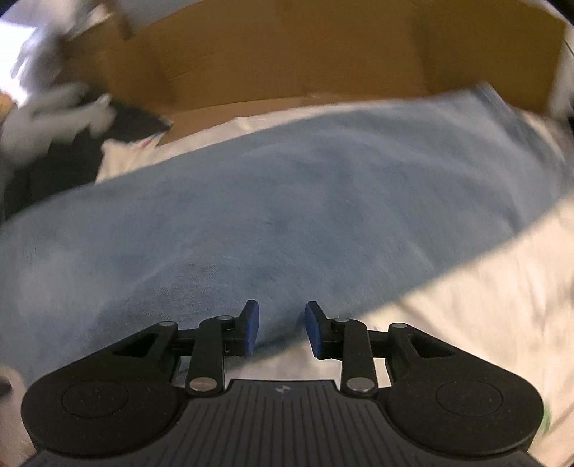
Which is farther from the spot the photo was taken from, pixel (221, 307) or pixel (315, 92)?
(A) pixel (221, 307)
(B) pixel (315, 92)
B
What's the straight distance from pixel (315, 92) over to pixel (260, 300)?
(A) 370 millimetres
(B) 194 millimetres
A
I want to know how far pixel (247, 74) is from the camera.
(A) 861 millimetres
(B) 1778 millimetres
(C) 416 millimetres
C
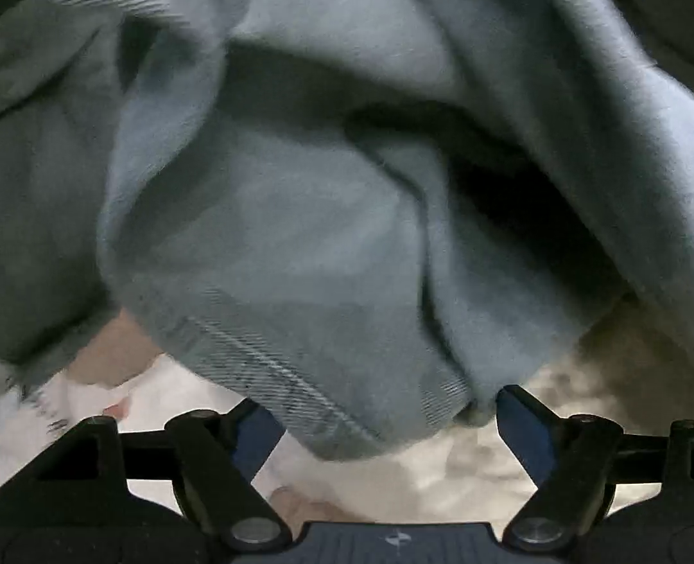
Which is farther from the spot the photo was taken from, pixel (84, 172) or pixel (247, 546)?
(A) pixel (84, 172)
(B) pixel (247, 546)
A
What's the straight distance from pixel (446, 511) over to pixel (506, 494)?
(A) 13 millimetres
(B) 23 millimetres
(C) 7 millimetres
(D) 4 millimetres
B
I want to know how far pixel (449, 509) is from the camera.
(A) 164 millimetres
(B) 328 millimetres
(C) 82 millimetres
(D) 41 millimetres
A
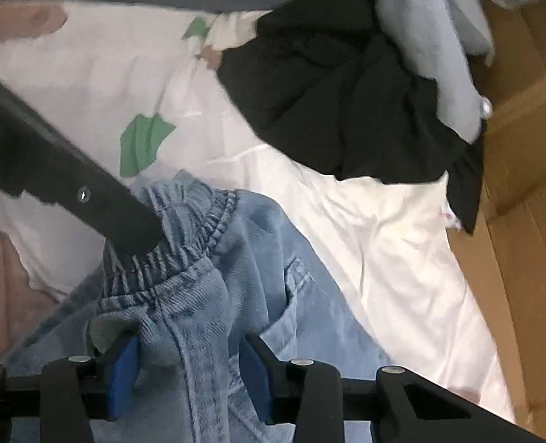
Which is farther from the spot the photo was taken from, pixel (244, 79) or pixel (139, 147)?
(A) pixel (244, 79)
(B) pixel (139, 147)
A
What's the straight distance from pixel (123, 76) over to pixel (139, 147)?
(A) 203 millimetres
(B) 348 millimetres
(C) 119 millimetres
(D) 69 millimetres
C
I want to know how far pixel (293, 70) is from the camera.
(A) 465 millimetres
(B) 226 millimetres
A
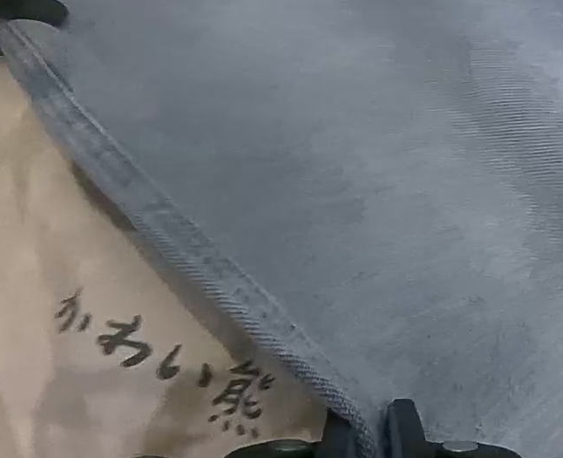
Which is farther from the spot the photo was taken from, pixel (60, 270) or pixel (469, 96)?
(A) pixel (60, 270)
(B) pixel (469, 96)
A
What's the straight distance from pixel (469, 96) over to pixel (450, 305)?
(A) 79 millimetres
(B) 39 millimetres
A
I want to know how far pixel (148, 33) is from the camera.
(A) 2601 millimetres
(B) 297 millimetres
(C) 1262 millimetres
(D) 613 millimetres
B
